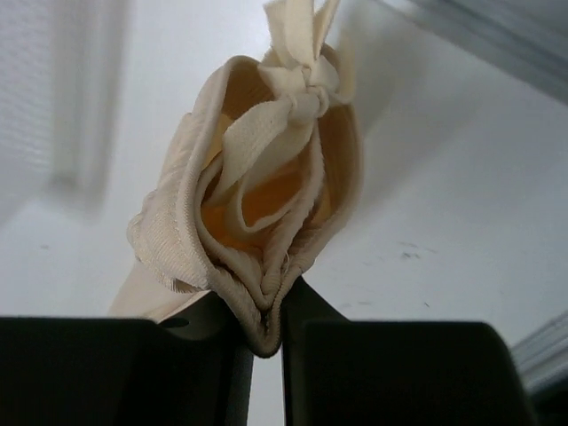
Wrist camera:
### I'd like the distance from the camera to point (x=107, y=293). In cm, please. Round it. Write numbers in words.
Forty-five centimetres.

### Estimate the camera's range to point (x=280, y=296). In cm, please. Round it. Write numbers in words.
Ten centimetres.

### Assess if point (x=418, y=74) is at a larger distance from the camera than point (x=271, y=240). Yes or no?
Yes.

### farther from camera: point (x=348, y=261) or point (x=532, y=186)?
Point (x=348, y=261).

